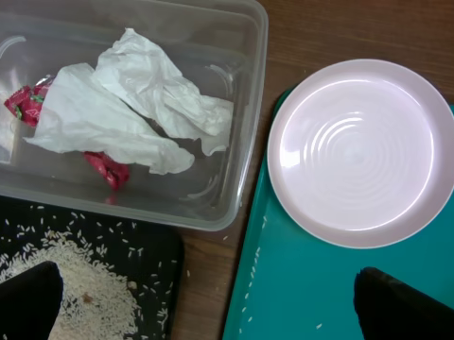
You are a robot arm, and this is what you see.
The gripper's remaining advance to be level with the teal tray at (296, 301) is 6.2 inches.
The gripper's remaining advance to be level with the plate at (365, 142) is 9.1 inches.
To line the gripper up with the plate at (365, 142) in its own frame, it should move 6.4 inches right and 1.7 inches down.
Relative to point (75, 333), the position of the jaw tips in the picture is higher.
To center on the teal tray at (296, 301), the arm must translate right.
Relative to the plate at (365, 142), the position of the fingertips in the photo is lower.
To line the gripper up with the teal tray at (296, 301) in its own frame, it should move 3.6 inches right and 7.6 inches down.
